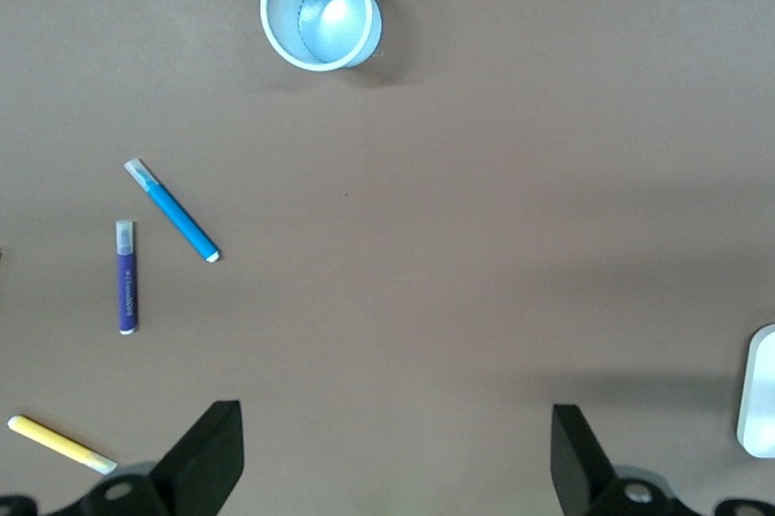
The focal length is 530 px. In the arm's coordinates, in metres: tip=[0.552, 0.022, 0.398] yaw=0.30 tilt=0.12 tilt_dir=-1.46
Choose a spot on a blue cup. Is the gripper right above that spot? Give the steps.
Blue cup: at (320, 10)
Spot straight below the gripper: (432, 194)
Gap right in the image: about -0.104 m
Gap up in the image: about 0.180 m
Image right, in the arm's axes = (cos(yaw), sin(yaw)) = (cos(0.30), sin(0.30)) = (0.955, 0.296)
Image up, in the arm's axes = (-sin(yaw), cos(yaw)) = (-0.296, 0.955)
Move = gap right * image right + gap up * image up = -0.104 * (0.955, 0.296) + 0.180 * (-0.296, 0.955) = (-0.153, 0.141) m
Goal = tip + move = (0.552, 0.022) + (-0.153, 0.141) = (0.399, 0.163) m
Distance to move = sqrt((-0.153)^2 + 0.141^2) = 0.208 m
Lined up (within 0.02 m)? 0.208 >= 0.02, so no
